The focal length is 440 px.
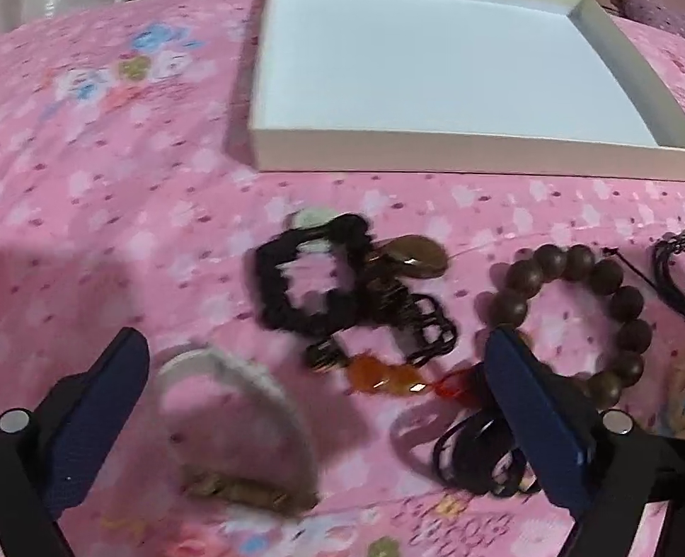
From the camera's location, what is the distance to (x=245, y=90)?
0.272m

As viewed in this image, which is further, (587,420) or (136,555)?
(136,555)

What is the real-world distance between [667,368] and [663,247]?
8.0 cm

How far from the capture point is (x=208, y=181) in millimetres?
234

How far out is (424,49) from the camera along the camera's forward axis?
0.306 metres

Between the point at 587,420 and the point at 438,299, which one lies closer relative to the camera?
the point at 587,420

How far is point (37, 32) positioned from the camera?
31.5cm

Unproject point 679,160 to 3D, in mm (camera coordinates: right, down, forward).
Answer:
(245, -72, 237)

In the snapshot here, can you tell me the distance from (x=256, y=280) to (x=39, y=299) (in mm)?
118

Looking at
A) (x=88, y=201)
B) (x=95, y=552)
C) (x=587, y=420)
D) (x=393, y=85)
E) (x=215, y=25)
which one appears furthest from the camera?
(x=215, y=25)

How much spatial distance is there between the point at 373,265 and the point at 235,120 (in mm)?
138

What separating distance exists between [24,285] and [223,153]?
14.0cm

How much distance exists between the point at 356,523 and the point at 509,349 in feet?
0.349

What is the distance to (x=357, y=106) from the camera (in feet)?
0.884

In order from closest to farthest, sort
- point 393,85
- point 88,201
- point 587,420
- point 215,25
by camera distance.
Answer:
point 587,420 → point 88,201 → point 393,85 → point 215,25

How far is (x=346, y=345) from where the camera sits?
0.195 m

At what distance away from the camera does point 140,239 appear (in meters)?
0.212

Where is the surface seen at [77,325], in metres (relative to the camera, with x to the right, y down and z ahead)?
(-0.128, 0.027, 0.185)

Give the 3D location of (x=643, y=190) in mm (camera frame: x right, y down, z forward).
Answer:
(216, -53, 254)

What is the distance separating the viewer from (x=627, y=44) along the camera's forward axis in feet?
0.982

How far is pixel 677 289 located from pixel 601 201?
78 mm

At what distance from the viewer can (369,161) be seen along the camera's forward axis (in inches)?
9.23

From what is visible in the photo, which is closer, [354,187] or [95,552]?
[95,552]
